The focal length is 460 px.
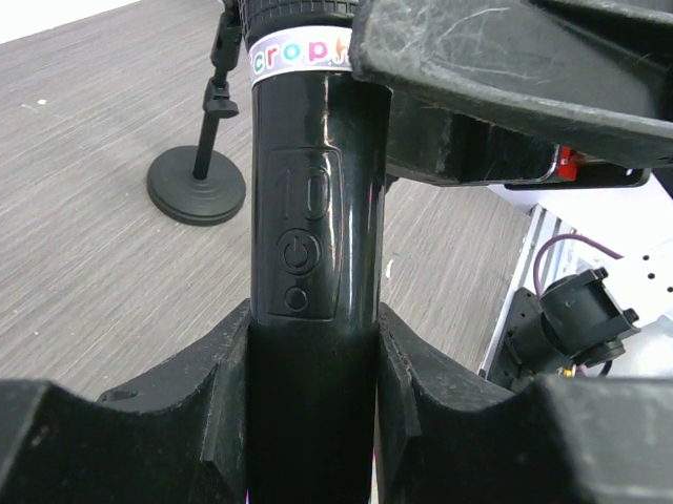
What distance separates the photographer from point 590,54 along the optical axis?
0.302ft

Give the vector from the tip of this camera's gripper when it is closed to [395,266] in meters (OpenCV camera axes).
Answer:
(0.082, -0.001, 0.426)

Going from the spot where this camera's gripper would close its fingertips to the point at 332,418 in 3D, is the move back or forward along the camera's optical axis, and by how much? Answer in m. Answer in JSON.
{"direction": "back", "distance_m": 0.042}

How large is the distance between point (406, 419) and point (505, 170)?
104 millimetres

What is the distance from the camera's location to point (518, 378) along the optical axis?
0.53 m

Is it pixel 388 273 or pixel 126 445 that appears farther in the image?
pixel 388 273

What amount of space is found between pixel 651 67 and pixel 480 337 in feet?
1.62

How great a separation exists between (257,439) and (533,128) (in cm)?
9.4

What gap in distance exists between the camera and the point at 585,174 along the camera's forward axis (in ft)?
0.46

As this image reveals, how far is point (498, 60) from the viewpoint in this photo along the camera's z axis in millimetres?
84

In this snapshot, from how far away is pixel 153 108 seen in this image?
574 millimetres

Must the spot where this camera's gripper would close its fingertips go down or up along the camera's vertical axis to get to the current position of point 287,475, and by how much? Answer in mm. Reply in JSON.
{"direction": "down", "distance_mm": 35}

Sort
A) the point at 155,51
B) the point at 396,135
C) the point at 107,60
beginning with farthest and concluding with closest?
the point at 155,51 → the point at 107,60 → the point at 396,135

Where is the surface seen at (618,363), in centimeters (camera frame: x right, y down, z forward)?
(38.0, 15.1, 62.1)

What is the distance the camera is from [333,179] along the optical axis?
10.5cm

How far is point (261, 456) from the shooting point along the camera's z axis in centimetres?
11.0

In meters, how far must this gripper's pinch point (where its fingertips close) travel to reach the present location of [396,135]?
0.06

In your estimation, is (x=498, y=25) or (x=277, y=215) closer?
(x=498, y=25)

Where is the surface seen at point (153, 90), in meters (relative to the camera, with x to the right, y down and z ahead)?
(-0.243, -0.214, 0.592)

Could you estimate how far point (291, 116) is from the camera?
0.346 ft

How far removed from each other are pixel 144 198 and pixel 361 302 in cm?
44.4

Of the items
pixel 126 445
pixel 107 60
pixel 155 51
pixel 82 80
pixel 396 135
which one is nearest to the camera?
pixel 126 445

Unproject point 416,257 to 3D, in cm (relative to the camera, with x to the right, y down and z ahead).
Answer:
(10.4, 0.8, 59.8)

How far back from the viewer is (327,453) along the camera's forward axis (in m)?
0.11

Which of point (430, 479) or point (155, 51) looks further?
point (155, 51)

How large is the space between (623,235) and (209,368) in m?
0.82

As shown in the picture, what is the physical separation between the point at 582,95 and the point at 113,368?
0.40 metres
